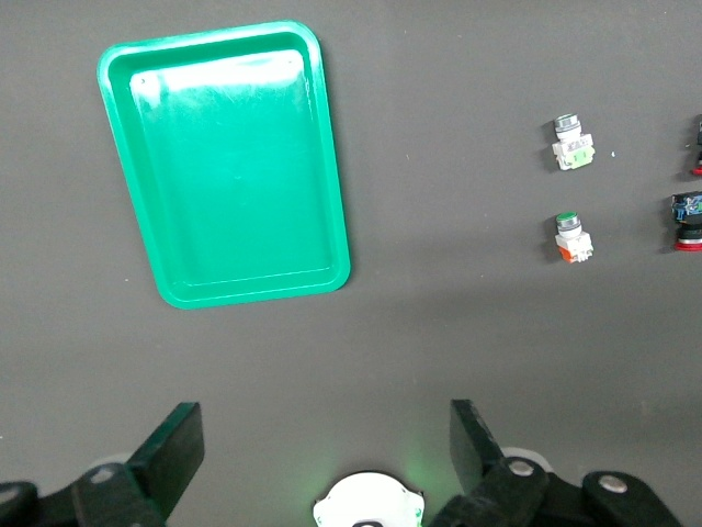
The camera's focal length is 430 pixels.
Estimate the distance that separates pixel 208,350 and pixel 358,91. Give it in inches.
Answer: 16.6 inches
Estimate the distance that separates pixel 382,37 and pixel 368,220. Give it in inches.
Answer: 8.7 inches
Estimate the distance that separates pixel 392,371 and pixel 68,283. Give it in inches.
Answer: 19.1 inches
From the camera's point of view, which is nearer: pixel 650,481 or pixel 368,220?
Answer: pixel 368,220
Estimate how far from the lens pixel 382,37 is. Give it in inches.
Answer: 19.9 inches
